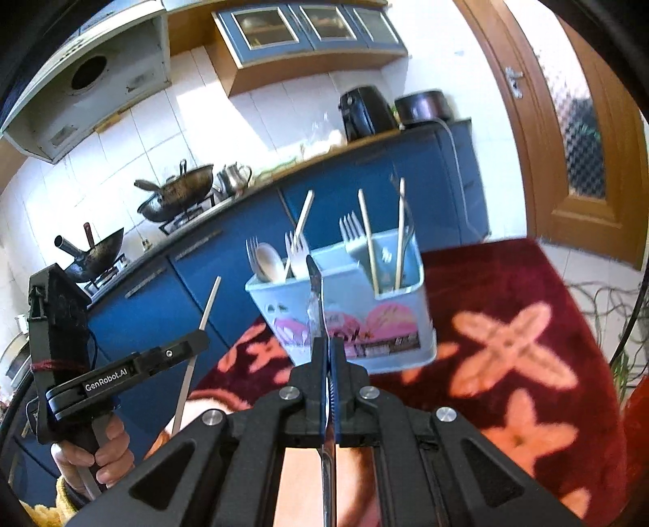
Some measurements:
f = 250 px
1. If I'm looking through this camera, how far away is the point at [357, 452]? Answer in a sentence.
The camera sees the point at [357, 452] at a depth of 7.5 inches.
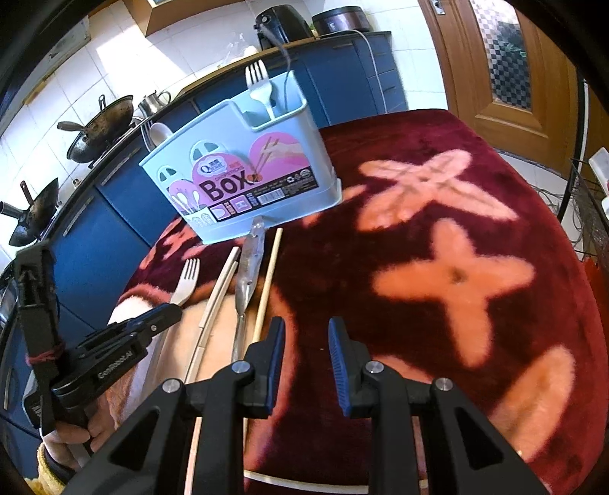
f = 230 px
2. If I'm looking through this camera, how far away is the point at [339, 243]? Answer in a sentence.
The camera sees the point at [339, 243] at a depth of 7.3 inches.
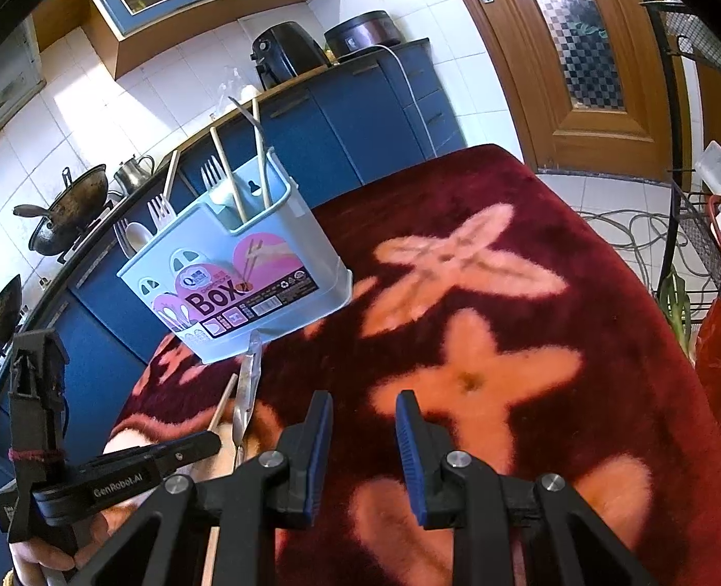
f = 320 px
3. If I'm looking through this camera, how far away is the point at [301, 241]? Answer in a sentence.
The camera sees the point at [301, 241] at a depth of 9.4 inches.
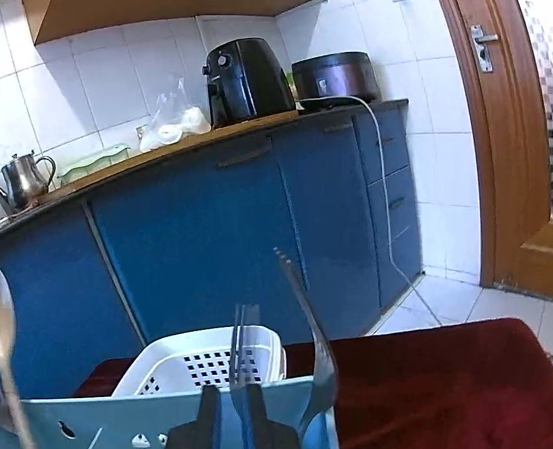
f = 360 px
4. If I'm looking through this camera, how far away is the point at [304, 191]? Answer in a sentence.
The camera sees the point at [304, 191] at a depth of 37.6 inches.
